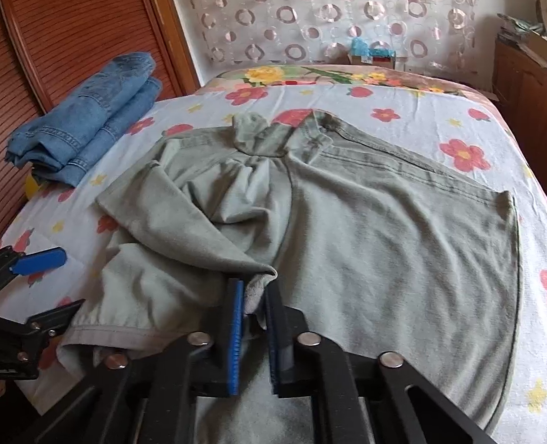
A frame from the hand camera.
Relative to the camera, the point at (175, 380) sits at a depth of 6 cm.
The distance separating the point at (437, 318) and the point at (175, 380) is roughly 13 cm.
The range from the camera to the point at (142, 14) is 93 cm.
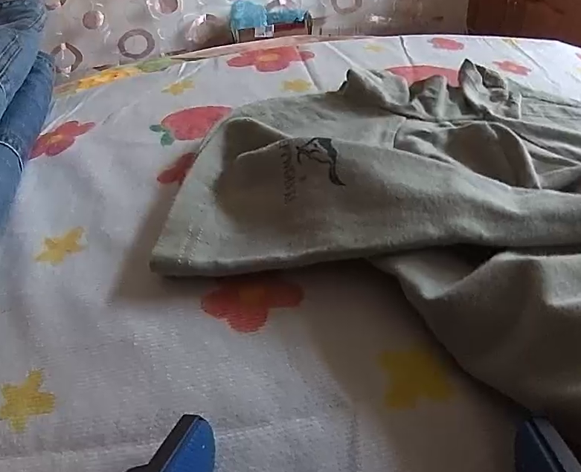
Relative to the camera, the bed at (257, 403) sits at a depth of 13 cm.
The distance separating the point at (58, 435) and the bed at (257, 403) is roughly 7 cm.
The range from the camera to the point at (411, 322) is 15 cm.
